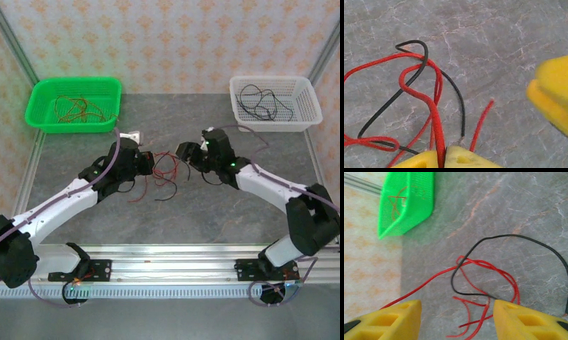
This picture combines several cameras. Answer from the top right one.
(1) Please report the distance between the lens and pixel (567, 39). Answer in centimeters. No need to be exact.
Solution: In camera coordinates, pixel (567, 39) has a depth of 49 centimeters.
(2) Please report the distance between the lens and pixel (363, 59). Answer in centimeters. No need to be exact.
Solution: In camera coordinates, pixel (363, 59) has a depth of 28 centimeters.
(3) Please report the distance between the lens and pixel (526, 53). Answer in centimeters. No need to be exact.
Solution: In camera coordinates, pixel (526, 53) has a depth of 42 centimeters.
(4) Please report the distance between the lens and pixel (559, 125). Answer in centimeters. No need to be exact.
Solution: In camera coordinates, pixel (559, 125) has a depth of 20 centimeters.
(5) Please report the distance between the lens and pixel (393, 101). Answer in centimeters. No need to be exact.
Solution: In camera coordinates, pixel (393, 101) has a depth of 28 centimeters.
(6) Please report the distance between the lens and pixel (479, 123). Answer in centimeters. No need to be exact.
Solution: In camera coordinates, pixel (479, 123) has a depth of 33 centimeters.
